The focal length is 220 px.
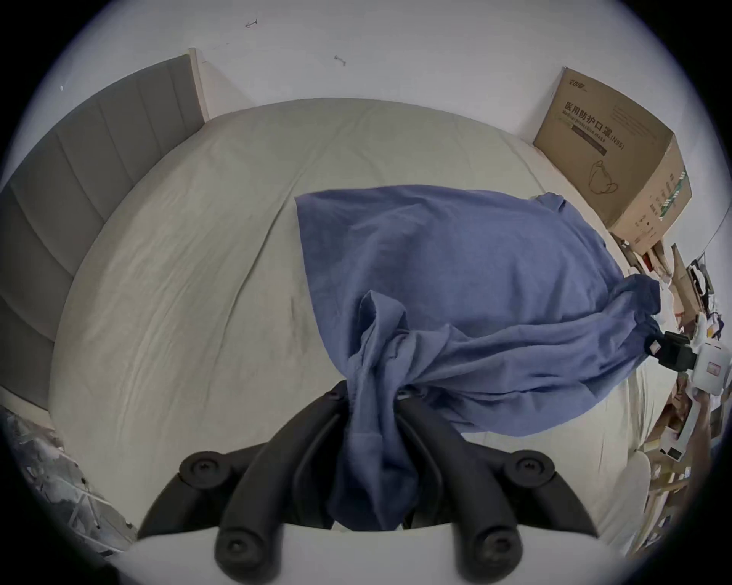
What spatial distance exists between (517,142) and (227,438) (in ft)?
3.671

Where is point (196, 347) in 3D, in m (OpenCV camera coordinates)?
(-0.160, 0.051, 0.159)

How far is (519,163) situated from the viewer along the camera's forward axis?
0.437 metres

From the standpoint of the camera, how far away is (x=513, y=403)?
126 millimetres

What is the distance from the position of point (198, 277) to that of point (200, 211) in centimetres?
12.9

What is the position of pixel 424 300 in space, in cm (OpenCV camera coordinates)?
(4.8, 0.6, 17.8)

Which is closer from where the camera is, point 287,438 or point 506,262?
point 287,438

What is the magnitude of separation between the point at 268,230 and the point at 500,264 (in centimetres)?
26.5

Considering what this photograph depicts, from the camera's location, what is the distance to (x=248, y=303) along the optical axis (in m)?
0.185

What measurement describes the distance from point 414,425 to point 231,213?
0.307 m

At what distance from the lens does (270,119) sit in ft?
1.489

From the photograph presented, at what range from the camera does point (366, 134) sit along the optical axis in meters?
0.387

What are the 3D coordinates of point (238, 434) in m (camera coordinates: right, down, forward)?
(-0.103, 0.114, 0.131)

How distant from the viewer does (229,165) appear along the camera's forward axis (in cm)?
31.1

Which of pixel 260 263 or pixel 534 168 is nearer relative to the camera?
pixel 260 263

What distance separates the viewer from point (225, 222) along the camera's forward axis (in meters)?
0.234

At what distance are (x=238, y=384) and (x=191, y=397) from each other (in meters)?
0.054

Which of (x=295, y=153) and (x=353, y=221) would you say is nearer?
(x=353, y=221)

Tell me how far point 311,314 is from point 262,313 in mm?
46

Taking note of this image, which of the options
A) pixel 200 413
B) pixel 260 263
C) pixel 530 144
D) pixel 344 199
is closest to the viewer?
pixel 200 413

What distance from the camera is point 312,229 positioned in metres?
0.221

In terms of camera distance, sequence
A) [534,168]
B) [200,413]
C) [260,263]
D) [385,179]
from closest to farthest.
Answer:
1. [200,413]
2. [260,263]
3. [385,179]
4. [534,168]

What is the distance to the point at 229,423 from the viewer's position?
13.4 centimetres
